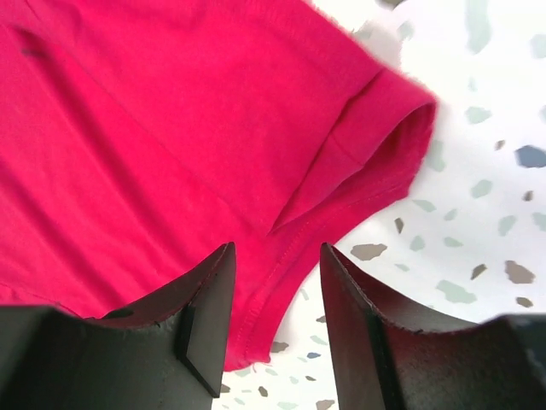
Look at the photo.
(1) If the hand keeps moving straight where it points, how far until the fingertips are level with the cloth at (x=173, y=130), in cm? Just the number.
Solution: 8.0
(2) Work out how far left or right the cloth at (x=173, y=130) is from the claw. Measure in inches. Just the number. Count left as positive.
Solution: 2.4
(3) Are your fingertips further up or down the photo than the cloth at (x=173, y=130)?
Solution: down
